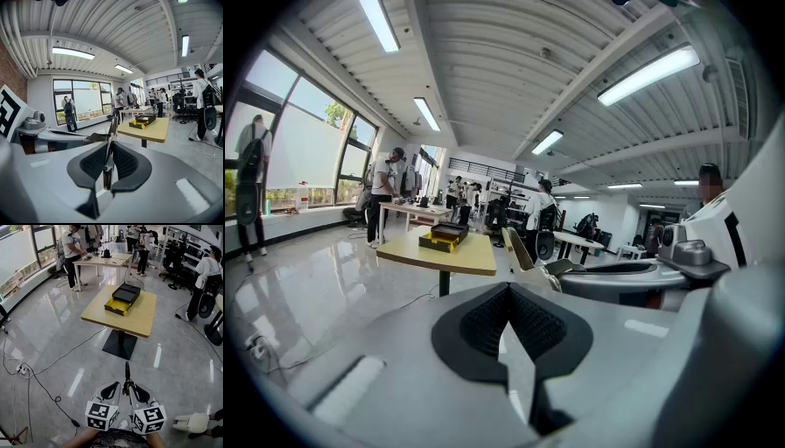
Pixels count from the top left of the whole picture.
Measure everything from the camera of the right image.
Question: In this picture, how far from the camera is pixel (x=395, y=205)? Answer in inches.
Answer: 115.3in

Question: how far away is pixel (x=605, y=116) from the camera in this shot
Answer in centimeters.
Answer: 306.8cm

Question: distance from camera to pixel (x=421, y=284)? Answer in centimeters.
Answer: 242.1cm

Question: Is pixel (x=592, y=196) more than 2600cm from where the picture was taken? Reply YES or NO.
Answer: NO

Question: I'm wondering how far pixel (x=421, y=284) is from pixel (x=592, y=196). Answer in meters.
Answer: 13.271m

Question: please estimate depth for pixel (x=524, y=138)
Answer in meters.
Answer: 5.506m

